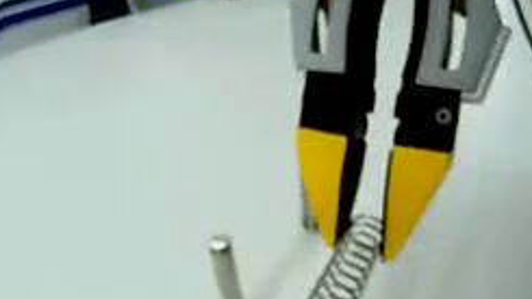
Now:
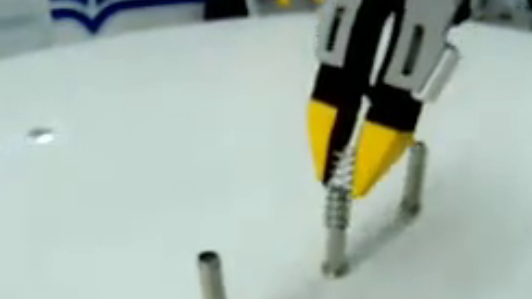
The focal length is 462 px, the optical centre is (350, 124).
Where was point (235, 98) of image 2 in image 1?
[115, 115]
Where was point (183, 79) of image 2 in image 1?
[61, 100]
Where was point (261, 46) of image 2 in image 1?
[141, 47]
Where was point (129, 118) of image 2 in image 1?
[7, 160]
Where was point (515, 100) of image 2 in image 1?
hidden
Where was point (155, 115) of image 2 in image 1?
[33, 152]
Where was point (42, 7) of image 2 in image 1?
out of view
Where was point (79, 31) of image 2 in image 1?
out of view
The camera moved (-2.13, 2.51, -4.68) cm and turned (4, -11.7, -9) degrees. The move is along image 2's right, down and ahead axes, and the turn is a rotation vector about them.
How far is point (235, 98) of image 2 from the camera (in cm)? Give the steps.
In image 1: (115, 115)
Lens distortion: too large to triangulate
Estimated depth ≈ 61.7 cm
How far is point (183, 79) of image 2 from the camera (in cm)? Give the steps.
In image 1: (61, 100)
Lens distortion: too large to triangulate
Estimated depth ≈ 70.1 cm
